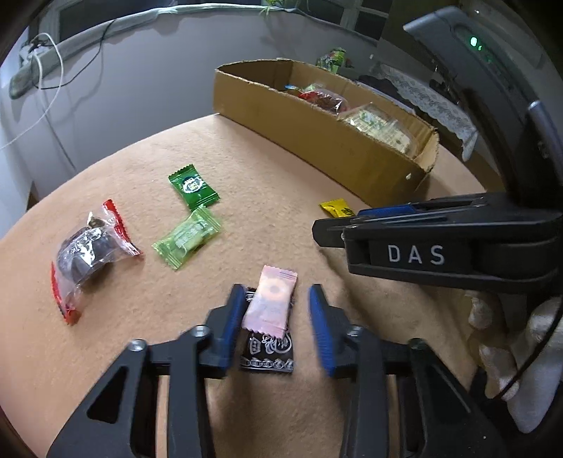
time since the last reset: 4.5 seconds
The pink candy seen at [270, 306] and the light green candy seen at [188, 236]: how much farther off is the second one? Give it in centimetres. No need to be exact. 2 centimetres
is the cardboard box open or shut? the cardboard box is open at the top.
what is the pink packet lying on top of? it's lying on top of a black packet with white markings.
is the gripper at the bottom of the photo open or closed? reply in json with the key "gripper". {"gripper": "open"}
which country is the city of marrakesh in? morocco
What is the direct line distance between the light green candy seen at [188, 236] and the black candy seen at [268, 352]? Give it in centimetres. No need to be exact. 9 centimetres
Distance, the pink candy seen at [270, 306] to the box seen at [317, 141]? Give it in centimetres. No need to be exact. 14 centimetres
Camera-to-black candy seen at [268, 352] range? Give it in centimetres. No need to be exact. 10 centimetres
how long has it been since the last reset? it's been 4.5 seconds since the last reset.
